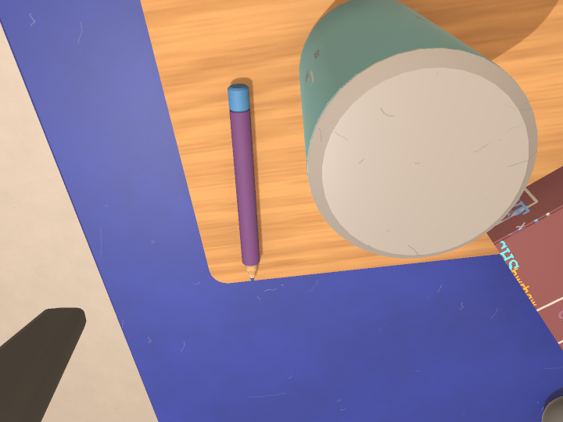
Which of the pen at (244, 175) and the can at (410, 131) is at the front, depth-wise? The can.
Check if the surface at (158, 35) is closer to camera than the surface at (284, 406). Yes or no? Yes.
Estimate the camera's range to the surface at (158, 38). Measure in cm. 24.6 centimeters.
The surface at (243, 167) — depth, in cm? 26.7 centimeters.
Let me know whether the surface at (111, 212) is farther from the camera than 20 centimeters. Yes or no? Yes.
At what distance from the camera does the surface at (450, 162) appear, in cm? 14.4 centimeters.
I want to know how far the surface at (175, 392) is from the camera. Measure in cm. 36.8 centimeters.
